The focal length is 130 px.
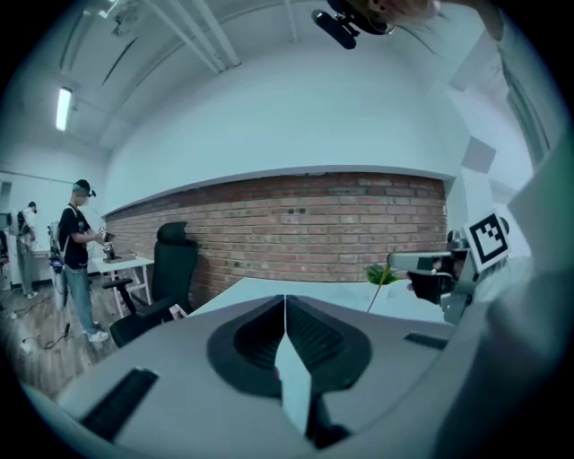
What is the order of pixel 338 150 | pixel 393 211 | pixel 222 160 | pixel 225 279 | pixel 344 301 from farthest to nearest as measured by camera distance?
pixel 225 279 → pixel 222 160 → pixel 393 211 → pixel 338 150 → pixel 344 301

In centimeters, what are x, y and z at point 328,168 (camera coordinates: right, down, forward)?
(23.6, -33.5, 70.1)

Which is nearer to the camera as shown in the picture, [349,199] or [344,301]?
[344,301]

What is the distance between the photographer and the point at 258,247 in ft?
2.84

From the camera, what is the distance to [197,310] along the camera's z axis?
1.474 ft

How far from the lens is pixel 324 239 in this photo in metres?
0.79

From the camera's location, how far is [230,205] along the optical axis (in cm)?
91.6

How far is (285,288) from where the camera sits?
2.370ft

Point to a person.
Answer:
(79, 255)

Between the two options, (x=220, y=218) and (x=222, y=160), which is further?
(x=220, y=218)

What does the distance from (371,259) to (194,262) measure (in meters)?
1.13

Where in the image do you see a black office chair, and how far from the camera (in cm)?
(171,264), 79.0 cm

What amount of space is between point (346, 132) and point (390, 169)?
33.3 centimetres

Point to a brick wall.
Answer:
(341, 220)

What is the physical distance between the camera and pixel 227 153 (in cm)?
78.6

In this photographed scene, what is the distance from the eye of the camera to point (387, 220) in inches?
28.24

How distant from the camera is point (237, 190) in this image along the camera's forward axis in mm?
909

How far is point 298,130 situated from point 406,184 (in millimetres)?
773

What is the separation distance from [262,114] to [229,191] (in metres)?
0.59

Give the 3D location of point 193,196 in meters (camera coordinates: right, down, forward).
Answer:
(-0.783, -0.270, 0.993)
